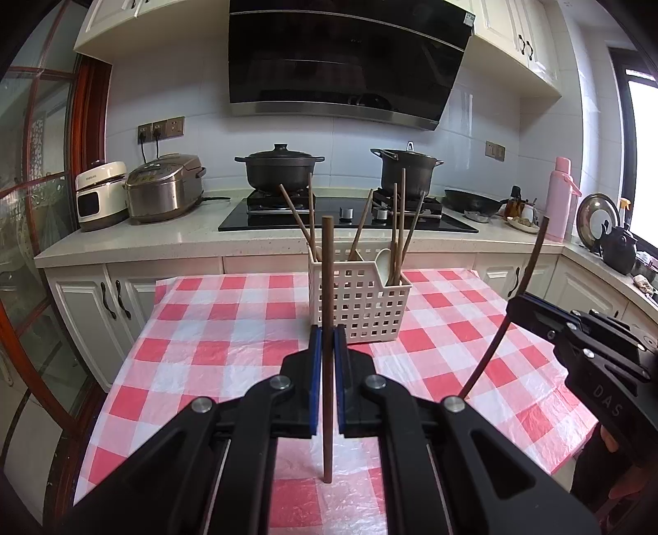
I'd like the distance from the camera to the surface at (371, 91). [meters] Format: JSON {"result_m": 0.818}
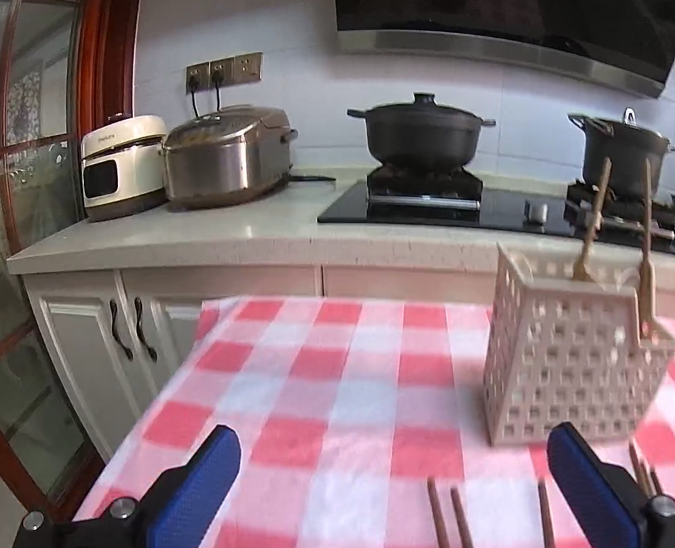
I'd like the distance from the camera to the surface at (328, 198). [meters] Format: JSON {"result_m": 0.766}
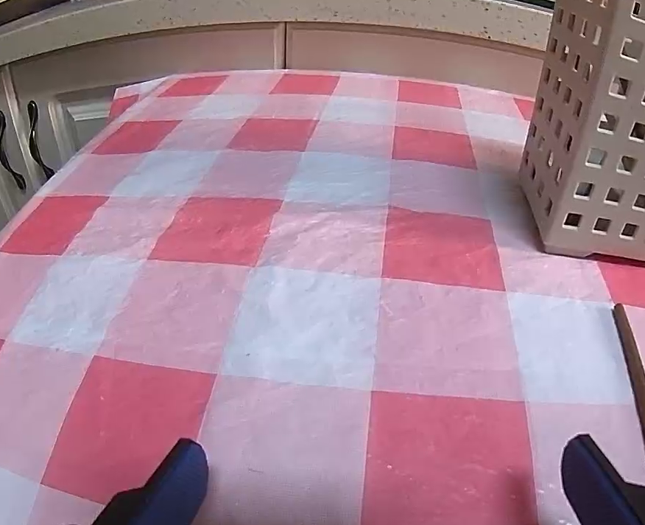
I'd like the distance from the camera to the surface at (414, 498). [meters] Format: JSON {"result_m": 0.122}
